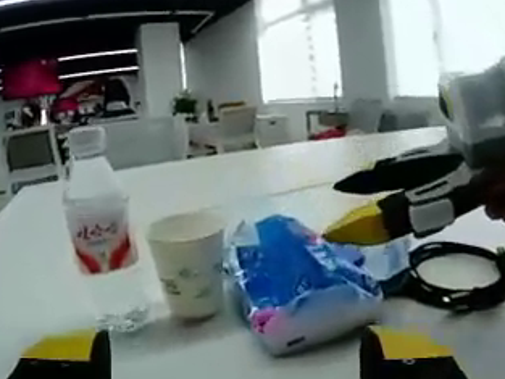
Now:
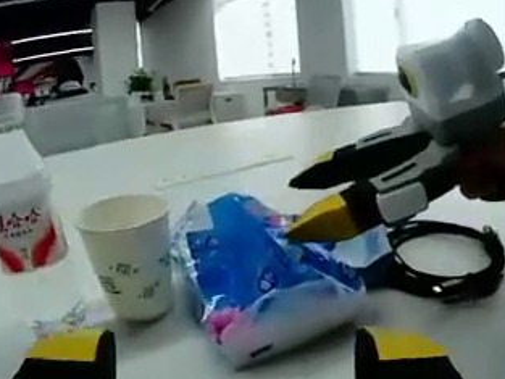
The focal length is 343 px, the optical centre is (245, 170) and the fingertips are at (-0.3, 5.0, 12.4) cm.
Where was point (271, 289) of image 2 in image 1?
[305, 291]
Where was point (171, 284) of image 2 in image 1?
[222, 289]
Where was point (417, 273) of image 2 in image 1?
[430, 286]
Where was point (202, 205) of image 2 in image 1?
[250, 224]
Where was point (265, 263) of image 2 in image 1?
[302, 271]
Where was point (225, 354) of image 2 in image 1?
[265, 343]
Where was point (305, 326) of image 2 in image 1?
[332, 323]
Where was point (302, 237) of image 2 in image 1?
[338, 241]
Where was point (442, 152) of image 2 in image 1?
[471, 173]
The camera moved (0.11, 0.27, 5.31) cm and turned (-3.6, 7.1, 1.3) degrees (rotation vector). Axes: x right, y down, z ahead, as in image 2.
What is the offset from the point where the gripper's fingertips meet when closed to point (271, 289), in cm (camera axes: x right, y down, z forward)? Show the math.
Match in image 1: (305, 291)
Lens distortion: too large to triangulate
Depth by eye ≈ 20.1 cm
Right of the camera ≈ 1.6 cm
Down from the camera ≈ 7.3 cm
Offset = (right, down, depth) - fingertips = (1.6, 7.3, 20.1) - (-0.3, 5.0, 12.4) = (1.9, 2.3, 7.7) cm
Between the fingers? no
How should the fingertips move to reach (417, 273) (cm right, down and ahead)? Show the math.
Match in image 1: (430, 286)
Lens distortion: too large to triangulate
Depth by eye ≈ 24.5 cm
Right of the camera ≈ 14.0 cm
Down from the camera ≈ 8.4 cm
Offset = (right, down, depth) - fingertips = (14.0, 8.4, 24.5) - (-0.3, 5.0, 12.4) = (14.3, 3.4, 12.1) cm
Between the fingers? no
